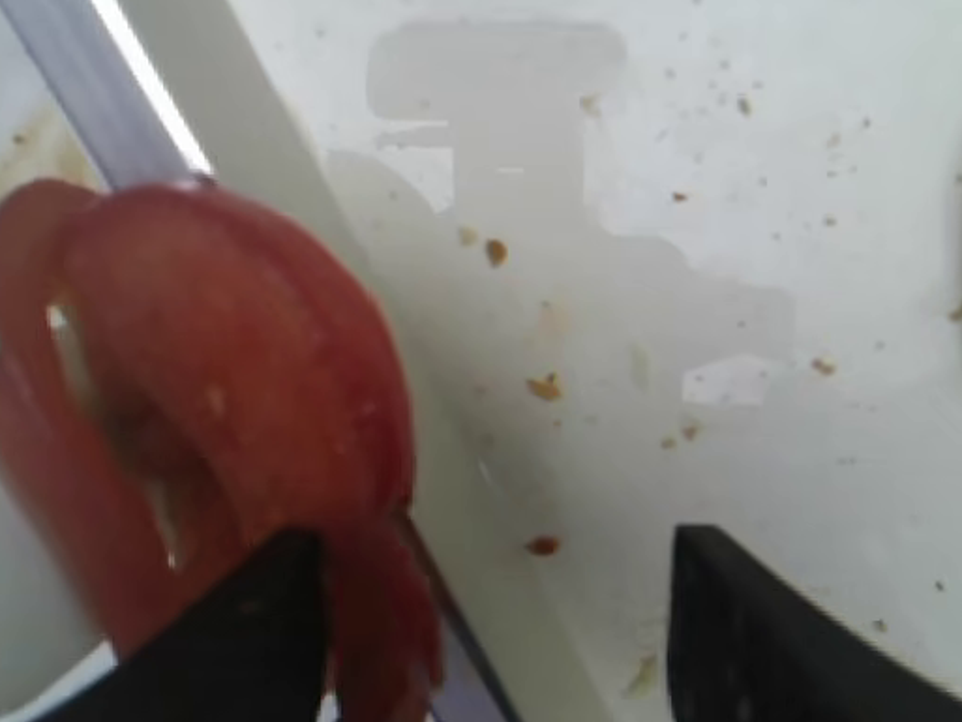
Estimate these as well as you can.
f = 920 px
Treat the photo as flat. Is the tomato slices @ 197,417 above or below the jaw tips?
Above.
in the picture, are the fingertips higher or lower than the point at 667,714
Higher.
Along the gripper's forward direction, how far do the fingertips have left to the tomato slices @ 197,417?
Approximately 0.3 in.
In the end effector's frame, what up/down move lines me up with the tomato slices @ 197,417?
Up: 0.9 in.
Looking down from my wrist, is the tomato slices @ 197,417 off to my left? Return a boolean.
True
